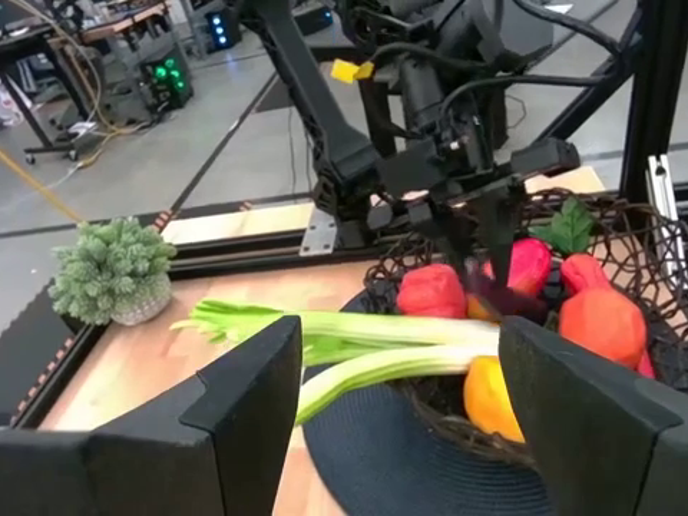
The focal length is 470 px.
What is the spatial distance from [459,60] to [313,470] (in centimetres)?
37.3

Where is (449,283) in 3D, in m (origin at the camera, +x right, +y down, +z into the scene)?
(0.101, 0.024, 0.442)

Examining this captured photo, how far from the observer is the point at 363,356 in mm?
316

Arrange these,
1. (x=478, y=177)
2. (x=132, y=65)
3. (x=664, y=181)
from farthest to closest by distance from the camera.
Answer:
(x=132, y=65) → (x=664, y=181) → (x=478, y=177)

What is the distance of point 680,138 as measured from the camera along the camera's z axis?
93.71 inches

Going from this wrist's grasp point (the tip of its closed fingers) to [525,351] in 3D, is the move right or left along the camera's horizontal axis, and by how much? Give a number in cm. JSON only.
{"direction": "right", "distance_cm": 2.3}

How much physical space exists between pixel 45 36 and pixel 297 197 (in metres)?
2.95

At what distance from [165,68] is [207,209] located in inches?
97.50

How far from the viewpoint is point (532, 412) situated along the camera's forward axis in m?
0.09

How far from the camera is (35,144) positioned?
14.895ft

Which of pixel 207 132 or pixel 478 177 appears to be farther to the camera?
pixel 207 132

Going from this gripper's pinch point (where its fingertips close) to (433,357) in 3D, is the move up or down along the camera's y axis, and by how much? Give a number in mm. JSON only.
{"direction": "down", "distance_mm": 54}

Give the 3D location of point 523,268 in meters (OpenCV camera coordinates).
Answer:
(0.184, 0.011, 0.468)

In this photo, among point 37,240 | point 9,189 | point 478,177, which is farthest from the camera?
point 9,189

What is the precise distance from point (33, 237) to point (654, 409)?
3.63m

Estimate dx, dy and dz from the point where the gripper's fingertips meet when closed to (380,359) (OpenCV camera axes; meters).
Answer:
(0.012, 0.049, 0.206)

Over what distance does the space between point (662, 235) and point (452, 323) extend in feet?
0.97

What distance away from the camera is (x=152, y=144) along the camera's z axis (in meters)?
4.01

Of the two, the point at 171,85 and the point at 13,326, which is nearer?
the point at 13,326

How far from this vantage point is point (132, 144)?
4.13 metres

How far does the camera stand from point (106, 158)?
12.983 ft

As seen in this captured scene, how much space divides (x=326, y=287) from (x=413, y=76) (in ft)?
1.06

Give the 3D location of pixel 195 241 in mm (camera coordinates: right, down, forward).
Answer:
(-250, -28, 791)

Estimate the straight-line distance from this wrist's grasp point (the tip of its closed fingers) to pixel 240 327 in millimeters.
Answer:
237

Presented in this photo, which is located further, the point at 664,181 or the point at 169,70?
the point at 169,70

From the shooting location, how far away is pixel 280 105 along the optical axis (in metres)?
4.06

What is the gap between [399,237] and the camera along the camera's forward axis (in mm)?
648
